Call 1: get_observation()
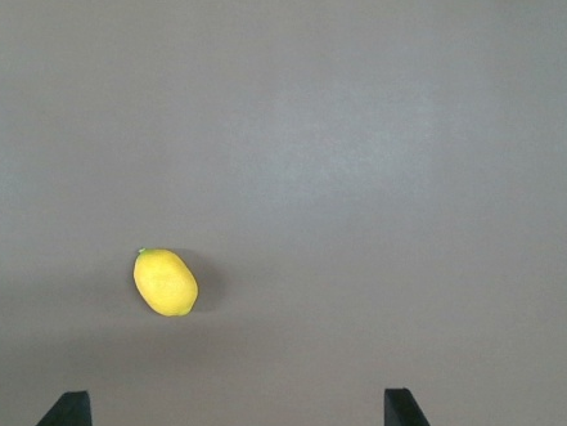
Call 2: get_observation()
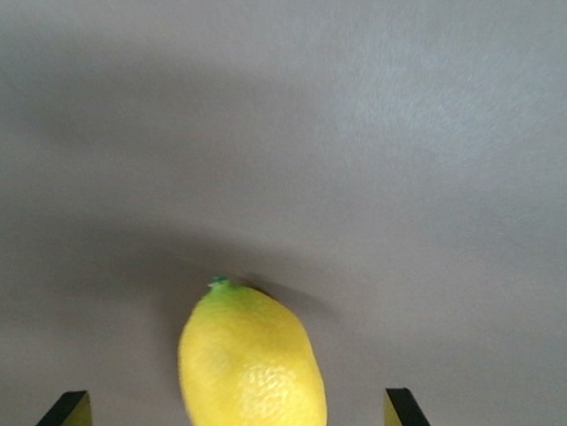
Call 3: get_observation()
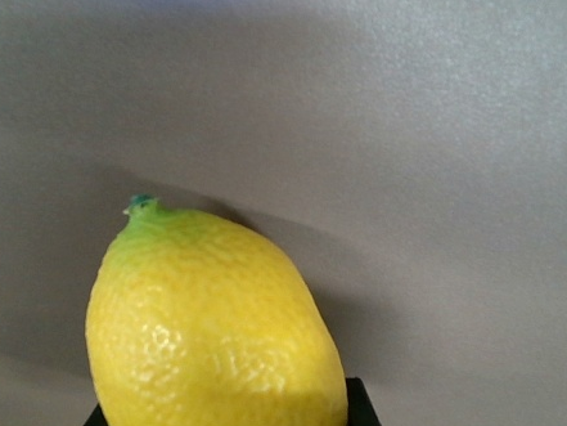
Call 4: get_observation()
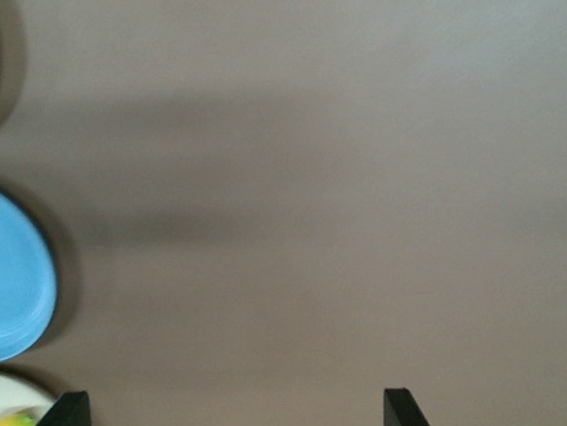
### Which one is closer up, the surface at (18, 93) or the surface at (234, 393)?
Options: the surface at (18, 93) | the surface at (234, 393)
the surface at (18, 93)

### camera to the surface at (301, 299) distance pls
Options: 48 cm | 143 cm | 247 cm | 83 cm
48 cm

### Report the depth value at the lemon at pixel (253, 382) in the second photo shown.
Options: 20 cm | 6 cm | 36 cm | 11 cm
20 cm

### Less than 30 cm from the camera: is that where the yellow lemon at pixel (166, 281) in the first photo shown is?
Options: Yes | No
No

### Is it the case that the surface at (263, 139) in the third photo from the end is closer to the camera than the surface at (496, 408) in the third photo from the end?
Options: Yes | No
Yes

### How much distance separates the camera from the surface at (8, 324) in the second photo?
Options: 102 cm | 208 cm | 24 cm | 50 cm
24 cm

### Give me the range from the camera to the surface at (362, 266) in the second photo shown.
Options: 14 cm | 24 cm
24 cm

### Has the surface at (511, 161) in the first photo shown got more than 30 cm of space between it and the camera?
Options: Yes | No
Yes

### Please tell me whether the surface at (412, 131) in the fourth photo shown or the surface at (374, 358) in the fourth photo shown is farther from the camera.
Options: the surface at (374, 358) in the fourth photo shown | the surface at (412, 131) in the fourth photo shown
the surface at (374, 358) in the fourth photo shown

